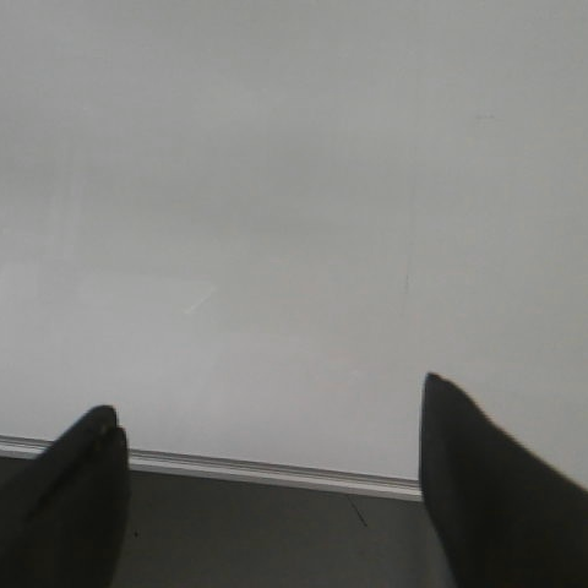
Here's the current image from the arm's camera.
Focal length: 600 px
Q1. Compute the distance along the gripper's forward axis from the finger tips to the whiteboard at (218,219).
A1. Something like 8.6 in.

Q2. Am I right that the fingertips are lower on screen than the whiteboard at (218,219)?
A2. Yes.

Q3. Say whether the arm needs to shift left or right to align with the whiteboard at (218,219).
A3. Left, I think.

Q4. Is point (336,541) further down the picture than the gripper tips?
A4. Yes.

